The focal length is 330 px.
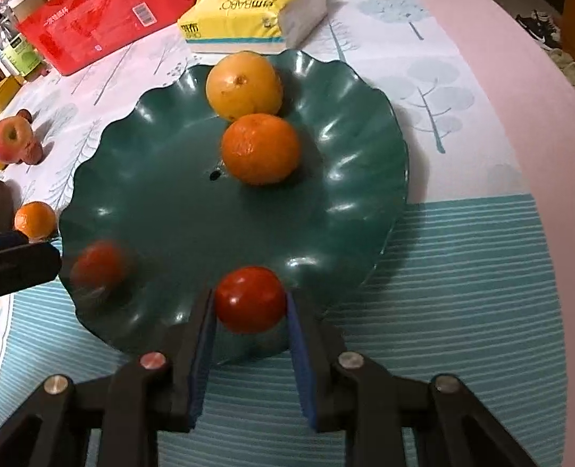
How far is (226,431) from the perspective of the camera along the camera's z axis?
0.14m

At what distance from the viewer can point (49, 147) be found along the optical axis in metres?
0.32

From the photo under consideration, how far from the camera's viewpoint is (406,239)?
16.8 centimetres

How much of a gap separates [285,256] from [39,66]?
75.6 centimetres

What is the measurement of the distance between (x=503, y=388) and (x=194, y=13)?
15.71 inches

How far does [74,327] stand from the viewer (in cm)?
18.7

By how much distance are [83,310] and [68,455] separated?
5.30 inches

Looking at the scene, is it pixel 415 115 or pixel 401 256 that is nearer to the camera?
pixel 401 256

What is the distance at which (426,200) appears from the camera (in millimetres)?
176

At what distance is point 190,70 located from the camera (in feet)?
0.82

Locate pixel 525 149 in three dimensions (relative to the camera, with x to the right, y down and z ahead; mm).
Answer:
(165, -53, 173)

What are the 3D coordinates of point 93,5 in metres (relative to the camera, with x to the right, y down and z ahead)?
(-0.274, -0.334, 0.324)

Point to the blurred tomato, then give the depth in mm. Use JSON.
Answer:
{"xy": [98, 266], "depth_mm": 169}

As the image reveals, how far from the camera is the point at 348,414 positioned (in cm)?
6.9

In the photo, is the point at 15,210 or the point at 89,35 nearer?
the point at 15,210

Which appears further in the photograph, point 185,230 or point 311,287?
point 185,230

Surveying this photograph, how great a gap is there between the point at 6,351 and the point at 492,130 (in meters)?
0.42

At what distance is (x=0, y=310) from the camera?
0.21 m
